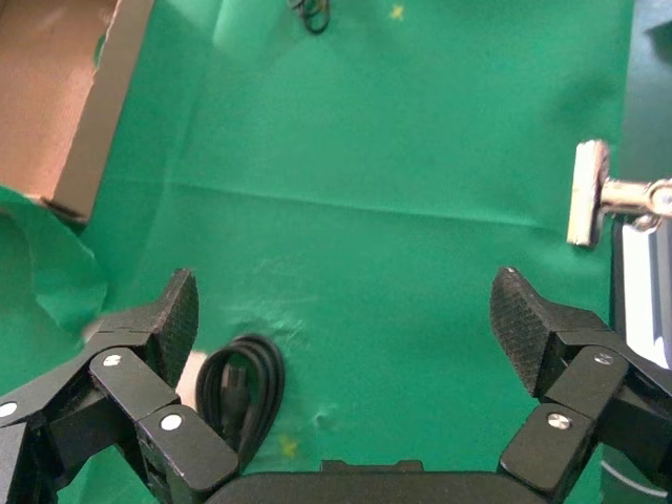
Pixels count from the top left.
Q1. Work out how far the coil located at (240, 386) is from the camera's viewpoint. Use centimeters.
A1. 32.4 centimeters.

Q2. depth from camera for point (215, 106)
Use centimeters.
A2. 38.7 centimeters.

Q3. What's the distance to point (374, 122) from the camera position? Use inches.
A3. 14.2 inches.

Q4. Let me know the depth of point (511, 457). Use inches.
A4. 3.0 inches.

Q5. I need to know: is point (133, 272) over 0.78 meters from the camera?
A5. Nope.

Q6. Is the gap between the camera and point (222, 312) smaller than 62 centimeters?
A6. Yep.

